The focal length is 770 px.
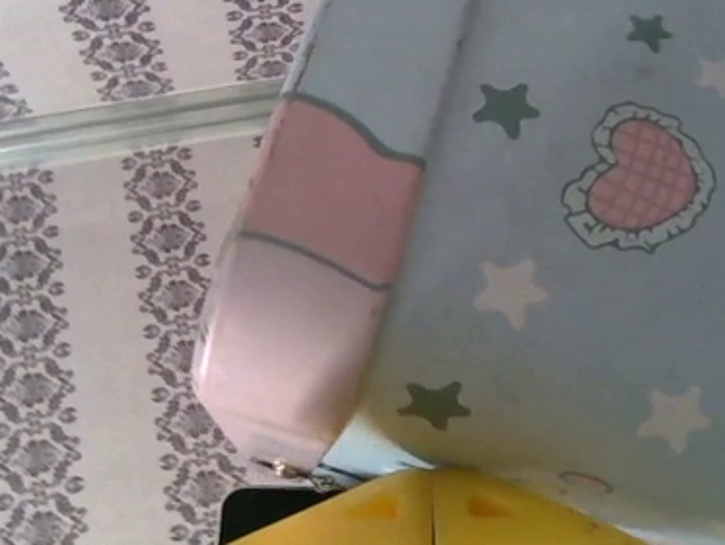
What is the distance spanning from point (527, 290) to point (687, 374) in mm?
19

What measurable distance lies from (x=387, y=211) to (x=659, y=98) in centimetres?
3.4

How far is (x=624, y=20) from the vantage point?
3.24 inches

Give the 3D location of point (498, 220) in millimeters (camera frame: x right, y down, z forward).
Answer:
(14, -5, 77)

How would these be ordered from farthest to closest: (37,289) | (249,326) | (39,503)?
(37,289) > (39,503) > (249,326)

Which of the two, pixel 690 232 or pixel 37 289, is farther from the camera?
pixel 37 289

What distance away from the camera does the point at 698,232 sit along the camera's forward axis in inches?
3.10

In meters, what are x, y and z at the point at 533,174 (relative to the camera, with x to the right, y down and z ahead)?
(0.018, -0.010, 0.078)

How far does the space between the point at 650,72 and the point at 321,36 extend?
0.04 metres

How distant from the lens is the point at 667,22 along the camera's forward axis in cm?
8.3

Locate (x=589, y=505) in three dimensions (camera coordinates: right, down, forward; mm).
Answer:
(25, 26, 85)

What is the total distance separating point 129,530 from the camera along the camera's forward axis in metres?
0.68

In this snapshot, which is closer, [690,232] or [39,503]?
[690,232]

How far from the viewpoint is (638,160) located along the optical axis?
0.08m

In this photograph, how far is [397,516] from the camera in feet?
0.26

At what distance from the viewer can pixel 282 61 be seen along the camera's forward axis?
30.28 inches

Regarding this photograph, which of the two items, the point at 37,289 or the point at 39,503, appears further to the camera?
the point at 37,289

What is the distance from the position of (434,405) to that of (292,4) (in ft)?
2.19

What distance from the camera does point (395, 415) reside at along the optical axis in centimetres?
7.8

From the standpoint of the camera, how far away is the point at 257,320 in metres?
0.07

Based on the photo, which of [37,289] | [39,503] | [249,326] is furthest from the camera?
[37,289]

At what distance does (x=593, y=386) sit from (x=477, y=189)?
0.02 metres

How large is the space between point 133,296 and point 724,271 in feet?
2.34
